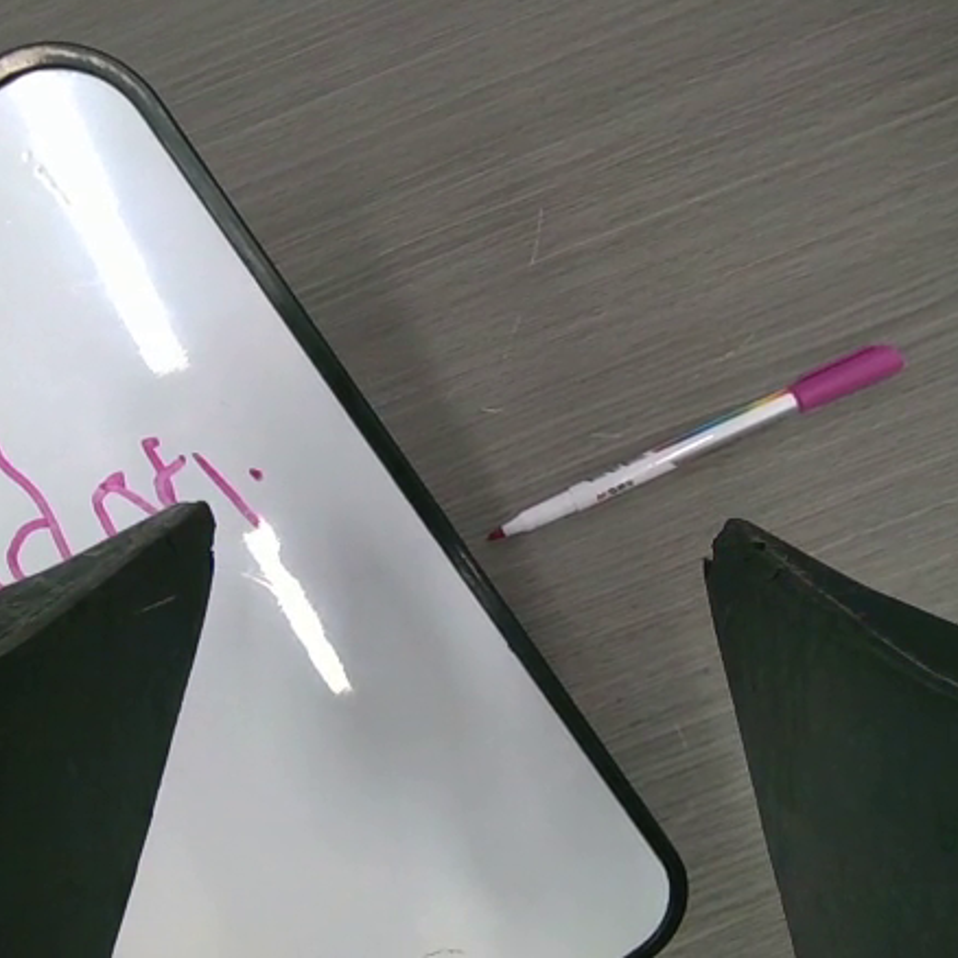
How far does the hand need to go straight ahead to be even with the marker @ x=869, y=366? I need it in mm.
143 mm
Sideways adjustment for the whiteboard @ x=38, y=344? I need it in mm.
99 mm to the left
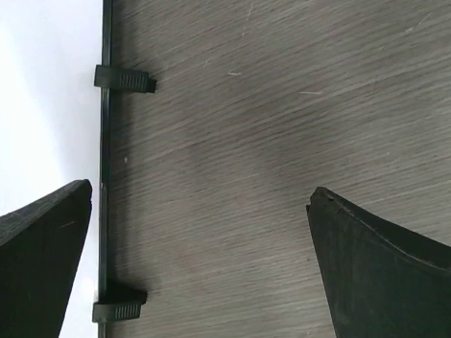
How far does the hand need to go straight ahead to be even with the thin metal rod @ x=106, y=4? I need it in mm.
145 mm
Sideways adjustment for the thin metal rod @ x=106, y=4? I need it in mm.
62 mm to the left
